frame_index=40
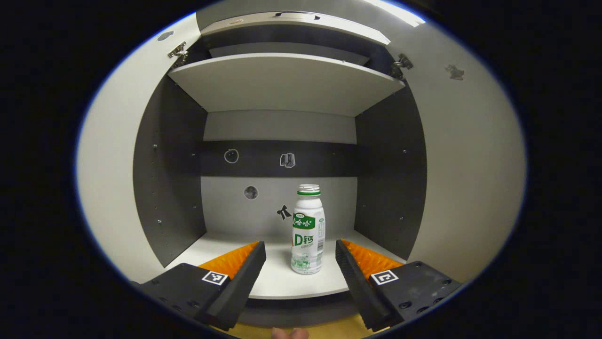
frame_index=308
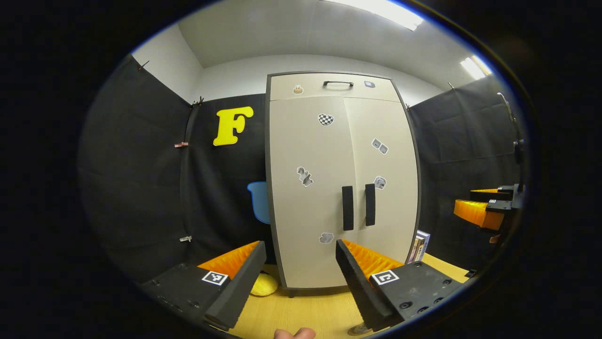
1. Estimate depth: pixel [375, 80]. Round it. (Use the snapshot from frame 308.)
50 centimetres
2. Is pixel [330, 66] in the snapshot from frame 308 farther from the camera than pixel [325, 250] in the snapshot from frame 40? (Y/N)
Y
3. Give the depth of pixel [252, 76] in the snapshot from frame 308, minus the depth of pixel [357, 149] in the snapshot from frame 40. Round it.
58 centimetres
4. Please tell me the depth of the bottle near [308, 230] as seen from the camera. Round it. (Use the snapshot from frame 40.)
23 centimetres
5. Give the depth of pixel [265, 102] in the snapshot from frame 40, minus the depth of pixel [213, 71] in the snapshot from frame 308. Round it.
-65 centimetres
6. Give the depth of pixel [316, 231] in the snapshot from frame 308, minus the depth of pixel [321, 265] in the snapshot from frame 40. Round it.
16 centimetres
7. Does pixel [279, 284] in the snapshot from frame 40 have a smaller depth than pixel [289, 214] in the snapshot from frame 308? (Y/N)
Y
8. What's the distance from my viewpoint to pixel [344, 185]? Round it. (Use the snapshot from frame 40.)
49 centimetres
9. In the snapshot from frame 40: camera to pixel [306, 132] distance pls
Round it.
47 centimetres
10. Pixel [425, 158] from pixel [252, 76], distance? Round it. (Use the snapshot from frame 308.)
181 centimetres
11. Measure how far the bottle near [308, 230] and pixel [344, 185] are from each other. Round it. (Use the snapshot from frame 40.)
29 centimetres
